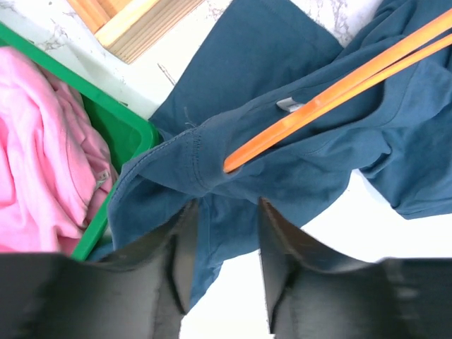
**Question:** Tell me the along-axis distance from the gripper's tips to the navy cloth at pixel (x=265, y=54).
**Answer:** 18.7 centimeters

**Question:** Tell me the along-axis distance from the gripper's tips to the green tray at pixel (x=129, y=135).
**Answer:** 13.7 centimeters

**Question:** Tell me the along-axis distance from the gripper's tips to the pink garment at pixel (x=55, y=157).
**Answer:** 8.1 centimeters

